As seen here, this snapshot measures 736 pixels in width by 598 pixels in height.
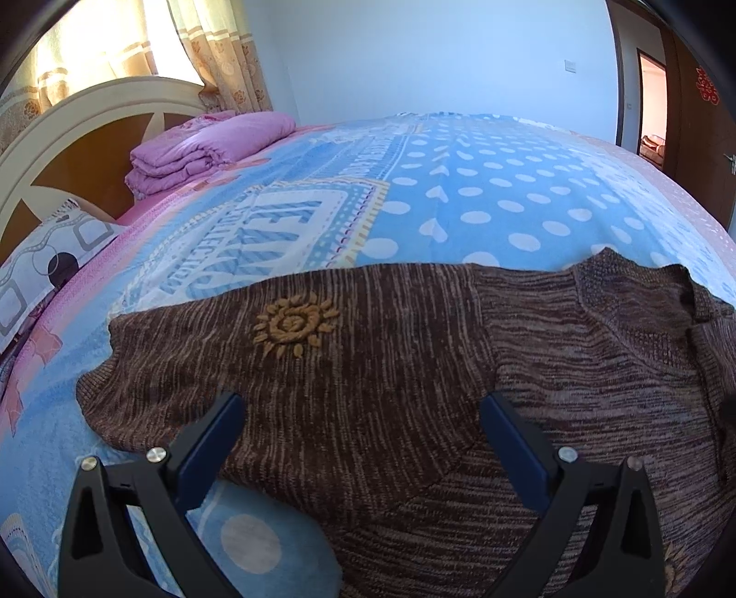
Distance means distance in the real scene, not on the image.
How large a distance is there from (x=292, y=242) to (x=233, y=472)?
20.3cm

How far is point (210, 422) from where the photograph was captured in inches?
3.15

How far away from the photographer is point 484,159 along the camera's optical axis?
0.372 meters

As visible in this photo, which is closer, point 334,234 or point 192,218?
point 334,234

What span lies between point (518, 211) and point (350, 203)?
182 millimetres

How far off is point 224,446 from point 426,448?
3.17 inches

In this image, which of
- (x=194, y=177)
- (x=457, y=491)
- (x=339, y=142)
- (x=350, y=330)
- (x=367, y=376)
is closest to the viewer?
(x=457, y=491)

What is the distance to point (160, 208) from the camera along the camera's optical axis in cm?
45.7

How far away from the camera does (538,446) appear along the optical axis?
0.215ft

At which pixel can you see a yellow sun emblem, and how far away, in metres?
[295, 327], 0.166 metres

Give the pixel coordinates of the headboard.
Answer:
(83, 138)

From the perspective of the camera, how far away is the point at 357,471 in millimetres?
103

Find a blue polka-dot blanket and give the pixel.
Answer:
(483, 193)

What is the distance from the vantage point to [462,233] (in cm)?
22.8

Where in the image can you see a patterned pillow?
(46, 267)

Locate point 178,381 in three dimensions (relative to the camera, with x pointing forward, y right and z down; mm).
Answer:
(147, -113, 42)

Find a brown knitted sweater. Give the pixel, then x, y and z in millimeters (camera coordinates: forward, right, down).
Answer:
[414, 368], at (138, 28, 28)

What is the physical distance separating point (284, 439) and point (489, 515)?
96mm

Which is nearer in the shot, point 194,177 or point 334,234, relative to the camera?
point 334,234

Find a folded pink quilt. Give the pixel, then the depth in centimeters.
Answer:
(207, 147), 59.3 centimeters

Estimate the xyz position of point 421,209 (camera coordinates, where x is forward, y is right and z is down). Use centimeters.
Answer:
(26.3, 6.2, -10.4)

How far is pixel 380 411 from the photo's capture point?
124mm

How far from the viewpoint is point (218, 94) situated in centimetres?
86.9
